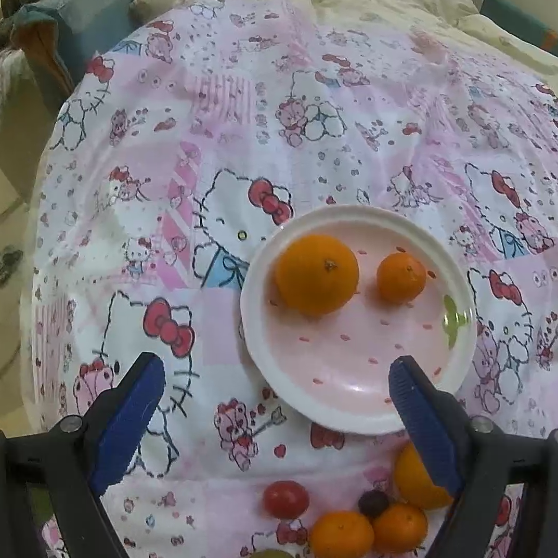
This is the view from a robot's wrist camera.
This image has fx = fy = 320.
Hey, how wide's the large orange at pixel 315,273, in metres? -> Around 0.063m, I'd say.
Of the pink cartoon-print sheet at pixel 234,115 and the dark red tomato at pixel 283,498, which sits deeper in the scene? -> The pink cartoon-print sheet sits farther back.
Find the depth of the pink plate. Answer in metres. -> It's roughly 0.243m from the lens.
